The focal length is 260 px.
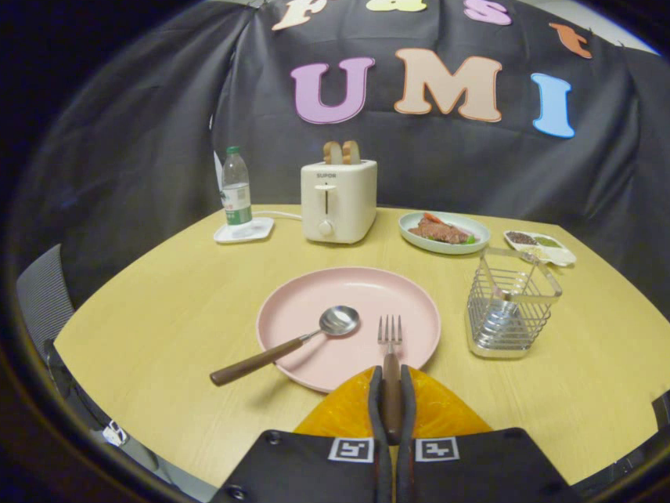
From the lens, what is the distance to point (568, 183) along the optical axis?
575 millimetres

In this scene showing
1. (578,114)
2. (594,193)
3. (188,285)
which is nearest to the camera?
(188,285)

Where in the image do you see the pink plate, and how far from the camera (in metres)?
[358,288], 0.354 metres

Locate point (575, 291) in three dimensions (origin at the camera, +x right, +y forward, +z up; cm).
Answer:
(41.6, 29.6, -7.4)

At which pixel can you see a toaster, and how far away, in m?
(339, 200), 0.458 m

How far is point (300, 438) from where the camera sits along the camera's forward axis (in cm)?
6.4

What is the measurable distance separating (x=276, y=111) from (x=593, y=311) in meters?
1.090

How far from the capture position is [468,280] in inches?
14.41

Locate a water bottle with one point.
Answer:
[235, 187]

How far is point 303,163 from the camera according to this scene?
2.816 feet

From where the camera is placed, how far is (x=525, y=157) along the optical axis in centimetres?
61.7

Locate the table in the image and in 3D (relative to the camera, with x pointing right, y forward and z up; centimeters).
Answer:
[185, 320], at (-22.5, 31.3, -10.4)

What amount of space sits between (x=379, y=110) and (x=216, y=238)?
648 mm

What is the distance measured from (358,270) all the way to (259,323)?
0.538 feet

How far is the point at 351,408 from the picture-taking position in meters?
0.092

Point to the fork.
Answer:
(390,343)

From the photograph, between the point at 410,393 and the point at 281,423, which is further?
the point at 281,423

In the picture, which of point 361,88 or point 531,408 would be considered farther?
point 361,88

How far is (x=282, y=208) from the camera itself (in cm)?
78.3

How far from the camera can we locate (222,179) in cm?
52.0

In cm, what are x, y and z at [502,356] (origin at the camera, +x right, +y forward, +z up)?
(17.3, 20.8, -12.9)

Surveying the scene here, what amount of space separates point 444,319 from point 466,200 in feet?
2.060

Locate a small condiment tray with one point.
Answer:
(539, 246)
